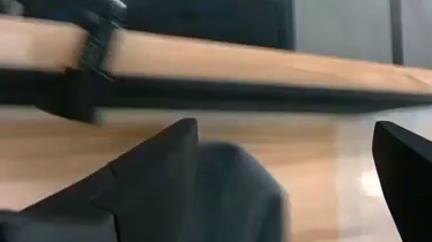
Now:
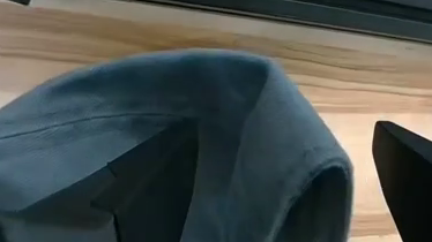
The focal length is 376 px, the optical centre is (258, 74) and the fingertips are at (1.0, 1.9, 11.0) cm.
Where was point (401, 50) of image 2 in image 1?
[309, 119]
